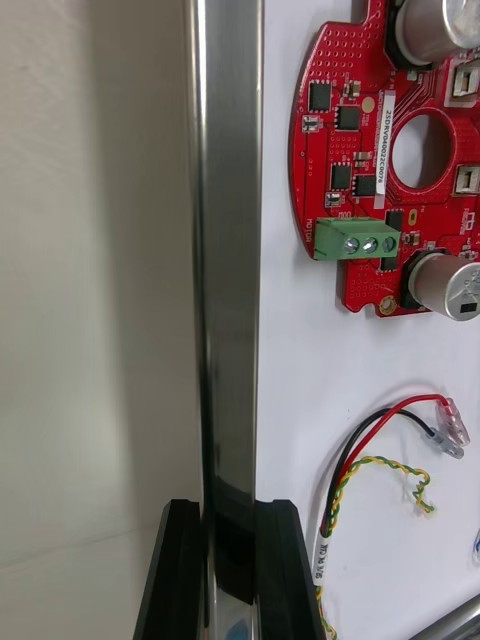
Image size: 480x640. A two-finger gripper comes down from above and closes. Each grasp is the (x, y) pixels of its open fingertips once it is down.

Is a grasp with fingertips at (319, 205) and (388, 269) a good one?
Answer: No

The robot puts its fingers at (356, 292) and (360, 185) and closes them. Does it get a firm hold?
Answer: Yes

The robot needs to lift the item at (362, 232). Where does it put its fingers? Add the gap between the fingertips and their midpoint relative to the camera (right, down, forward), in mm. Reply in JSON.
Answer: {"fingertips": [[350, 289], [364, 186]], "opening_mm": 32, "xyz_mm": [40, -25, 125]}

